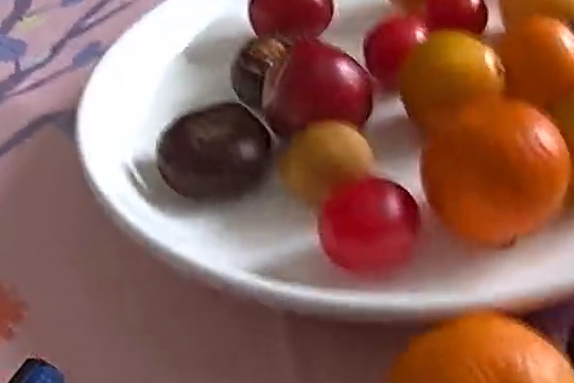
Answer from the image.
grip width for the dark fruit at (213, 154): 0.04 m.
true distance the dark fruit at (213, 154) to the white plate at (255, 245): 0.04 m.
camera range to the white plate: 0.21 m.
